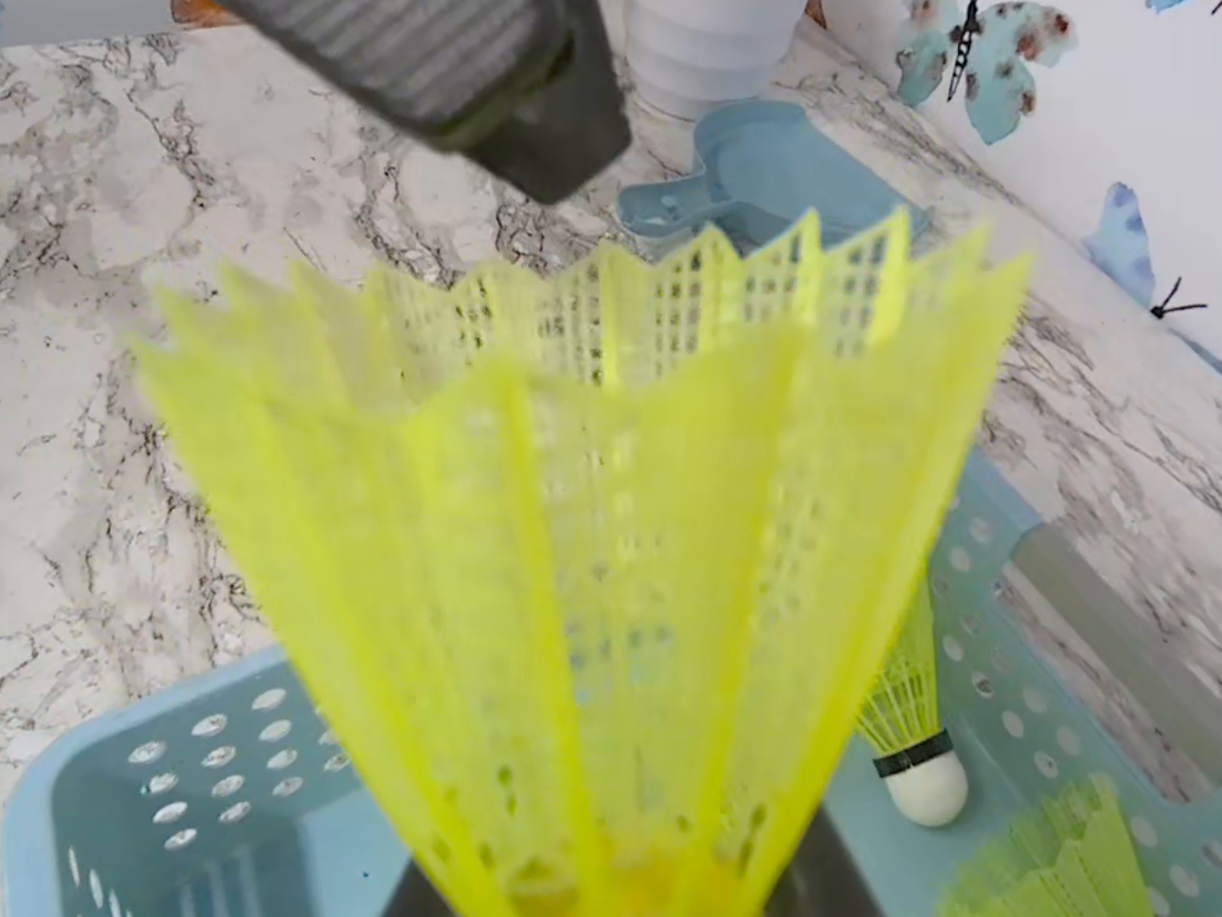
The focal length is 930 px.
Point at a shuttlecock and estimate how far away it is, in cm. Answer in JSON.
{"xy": [1055, 883], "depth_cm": 26.1}
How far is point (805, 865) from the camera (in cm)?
7.7
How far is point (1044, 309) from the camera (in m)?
0.525
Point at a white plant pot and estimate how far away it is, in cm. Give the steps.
Pixel: (713, 6)
Endpoints: (625, 16), (792, 31)
Size in the image = √((792 - 625)² + (31 - 16)²) = 168 px
True size ≈ 10.3 cm
Depth = focal length · true size / size in the image = 930 · 10.3 / 168 = 57.0 cm
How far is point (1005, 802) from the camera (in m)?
0.324
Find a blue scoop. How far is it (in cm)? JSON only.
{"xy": [769, 173], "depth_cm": 57.3}
